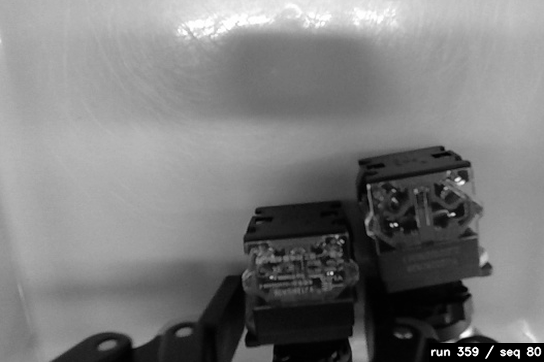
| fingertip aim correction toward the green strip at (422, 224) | 0.04m right, then 0.04m up |
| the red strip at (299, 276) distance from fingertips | 0.04m |
